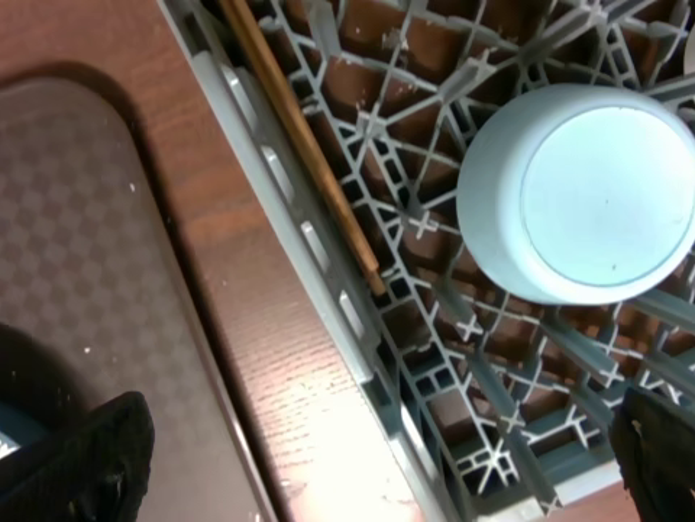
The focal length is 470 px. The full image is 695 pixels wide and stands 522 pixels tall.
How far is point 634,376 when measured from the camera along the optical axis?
308mm

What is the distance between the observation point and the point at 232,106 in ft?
0.657

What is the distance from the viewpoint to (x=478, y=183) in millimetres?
223

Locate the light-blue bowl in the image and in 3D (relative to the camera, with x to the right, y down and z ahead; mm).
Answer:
[585, 192], at (107, -31, 203)

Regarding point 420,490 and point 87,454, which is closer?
point 87,454

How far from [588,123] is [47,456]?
0.215 metres

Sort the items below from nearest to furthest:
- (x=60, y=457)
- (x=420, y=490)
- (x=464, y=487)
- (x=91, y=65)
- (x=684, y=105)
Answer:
(x=60, y=457), (x=420, y=490), (x=684, y=105), (x=91, y=65), (x=464, y=487)

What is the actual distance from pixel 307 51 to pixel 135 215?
0.150 meters

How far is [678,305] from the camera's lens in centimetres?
23.8

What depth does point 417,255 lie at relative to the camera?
0.991ft

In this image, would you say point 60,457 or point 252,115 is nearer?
point 60,457

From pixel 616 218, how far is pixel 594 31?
13.3 centimetres

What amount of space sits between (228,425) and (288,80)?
0.758 ft

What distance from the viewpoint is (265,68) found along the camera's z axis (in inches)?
10.40

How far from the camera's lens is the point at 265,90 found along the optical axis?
0.887 feet

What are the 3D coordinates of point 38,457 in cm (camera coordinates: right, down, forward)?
(-4.4, 2.8, 7.0)

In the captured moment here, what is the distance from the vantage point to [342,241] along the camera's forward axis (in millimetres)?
283

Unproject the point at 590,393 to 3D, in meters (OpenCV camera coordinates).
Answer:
(0.157, 0.086, 0.293)

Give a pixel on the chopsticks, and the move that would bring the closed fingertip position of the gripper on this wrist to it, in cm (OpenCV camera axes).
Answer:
(301,138), offset (-3.1, -10.4, 17.6)
